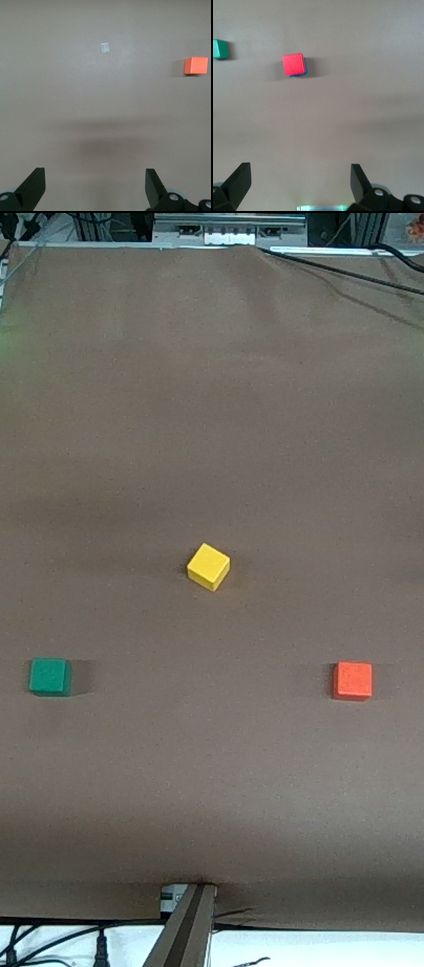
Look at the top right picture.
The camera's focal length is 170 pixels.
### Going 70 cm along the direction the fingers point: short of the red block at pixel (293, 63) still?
nope

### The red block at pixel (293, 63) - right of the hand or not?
nope

